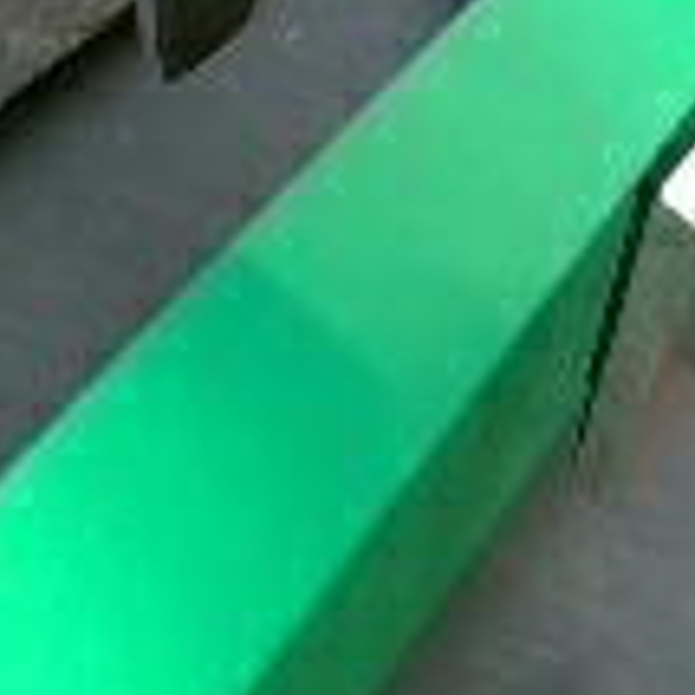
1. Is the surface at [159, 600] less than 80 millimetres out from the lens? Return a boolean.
False
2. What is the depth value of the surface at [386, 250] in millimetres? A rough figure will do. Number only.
141
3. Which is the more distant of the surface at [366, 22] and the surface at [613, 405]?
surface at [366, 22]
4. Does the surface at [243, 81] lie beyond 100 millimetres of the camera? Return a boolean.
True
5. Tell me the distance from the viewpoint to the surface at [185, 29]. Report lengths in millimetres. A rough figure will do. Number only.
150
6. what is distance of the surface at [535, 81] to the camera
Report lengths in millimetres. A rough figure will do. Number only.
160
